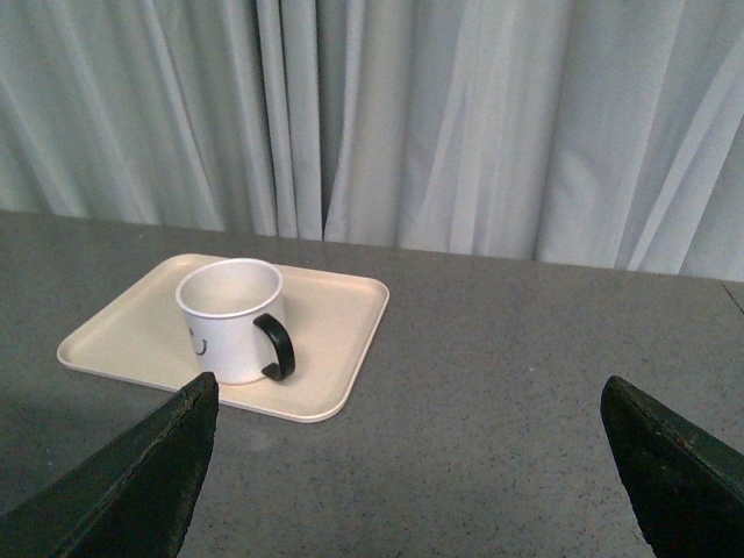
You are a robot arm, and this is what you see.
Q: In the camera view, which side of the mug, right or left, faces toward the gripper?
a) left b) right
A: b
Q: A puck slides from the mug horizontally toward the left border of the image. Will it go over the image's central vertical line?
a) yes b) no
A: b
